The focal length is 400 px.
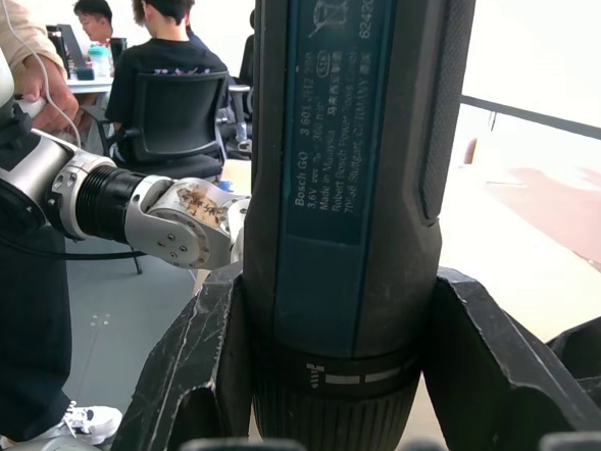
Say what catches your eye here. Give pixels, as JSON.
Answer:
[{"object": "table", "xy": [529, 282]}]

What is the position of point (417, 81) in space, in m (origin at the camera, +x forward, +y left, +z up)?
(0.057, -0.017, 0.021)

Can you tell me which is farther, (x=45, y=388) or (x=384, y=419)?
(x=45, y=388)

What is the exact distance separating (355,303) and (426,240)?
0.02 metres

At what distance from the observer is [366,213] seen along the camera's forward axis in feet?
0.20

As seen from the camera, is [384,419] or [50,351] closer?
[384,419]

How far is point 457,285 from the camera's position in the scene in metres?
0.07

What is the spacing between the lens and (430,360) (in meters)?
0.08

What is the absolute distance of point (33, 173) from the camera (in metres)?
0.28

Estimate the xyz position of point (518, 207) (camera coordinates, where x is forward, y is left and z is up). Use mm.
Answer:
(552, -306, 25)

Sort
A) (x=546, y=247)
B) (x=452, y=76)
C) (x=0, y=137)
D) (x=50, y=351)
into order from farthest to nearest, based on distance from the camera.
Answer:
(x=50, y=351), (x=546, y=247), (x=0, y=137), (x=452, y=76)

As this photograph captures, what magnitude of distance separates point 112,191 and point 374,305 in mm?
265

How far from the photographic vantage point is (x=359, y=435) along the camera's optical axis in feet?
0.26

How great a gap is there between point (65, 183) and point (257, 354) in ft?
0.87

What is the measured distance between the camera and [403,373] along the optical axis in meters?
0.08

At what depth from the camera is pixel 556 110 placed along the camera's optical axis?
3.307ft

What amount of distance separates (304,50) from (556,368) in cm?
6.0

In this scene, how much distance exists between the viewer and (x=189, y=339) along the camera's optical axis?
0.207 feet
